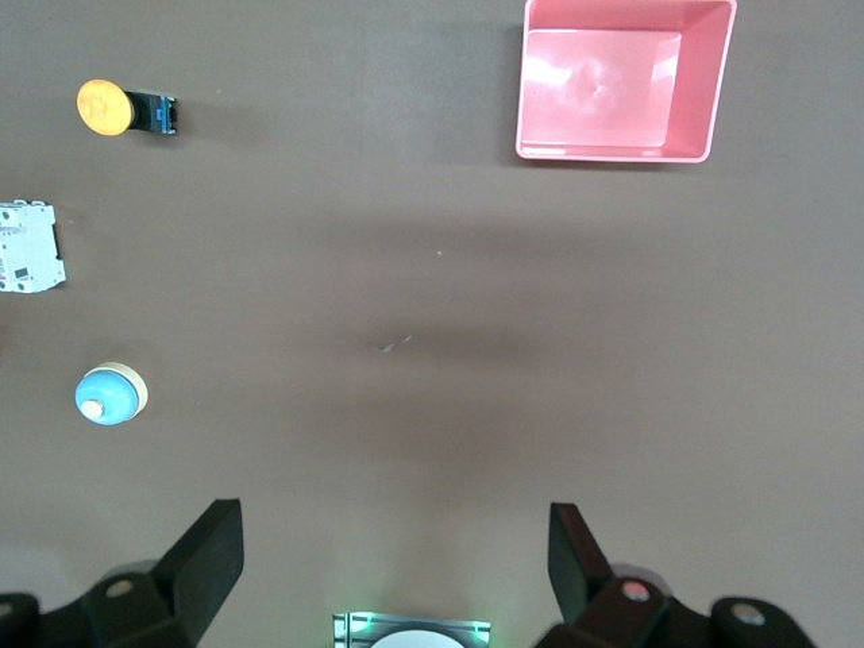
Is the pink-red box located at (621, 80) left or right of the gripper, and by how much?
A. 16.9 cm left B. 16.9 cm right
B.
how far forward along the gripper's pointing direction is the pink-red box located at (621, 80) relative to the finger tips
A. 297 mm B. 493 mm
A.
